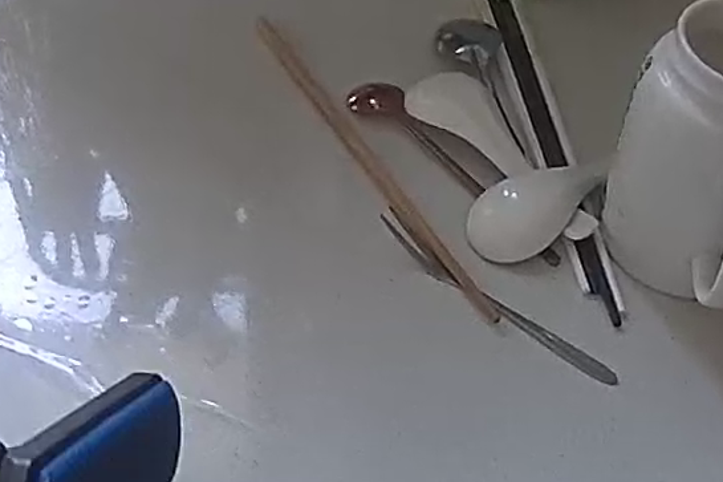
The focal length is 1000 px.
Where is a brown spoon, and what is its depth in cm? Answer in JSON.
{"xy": [378, 106], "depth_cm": 56.6}
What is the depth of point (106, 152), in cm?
51.9
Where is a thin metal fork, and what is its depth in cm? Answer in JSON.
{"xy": [518, 319], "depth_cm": 47.6}
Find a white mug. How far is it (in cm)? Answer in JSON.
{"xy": [709, 150], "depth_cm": 42.8}
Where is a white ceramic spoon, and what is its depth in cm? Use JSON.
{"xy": [522, 211], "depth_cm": 50.9}
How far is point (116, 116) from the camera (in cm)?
53.8
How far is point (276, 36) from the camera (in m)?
0.599
